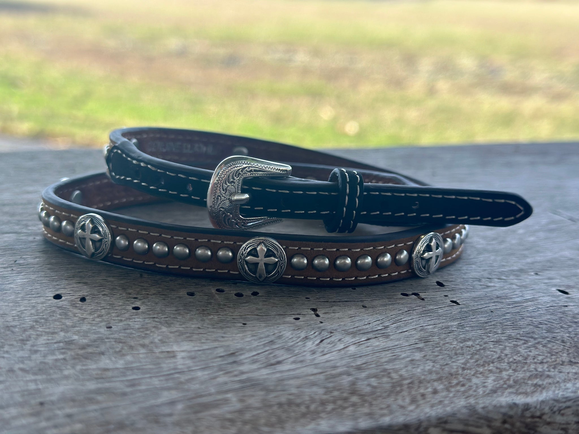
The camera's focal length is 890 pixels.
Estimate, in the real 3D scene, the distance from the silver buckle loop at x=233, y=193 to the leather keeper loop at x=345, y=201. roughly 0.045 meters
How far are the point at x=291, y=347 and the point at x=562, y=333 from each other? Approximately 0.101 meters.
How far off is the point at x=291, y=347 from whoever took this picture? Estimated at 0.312 meters.
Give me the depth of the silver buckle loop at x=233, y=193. Approximately 0.357 meters.
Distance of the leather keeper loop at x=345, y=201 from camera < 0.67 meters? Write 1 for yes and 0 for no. 1
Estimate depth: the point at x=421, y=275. 0.371 meters from the camera.
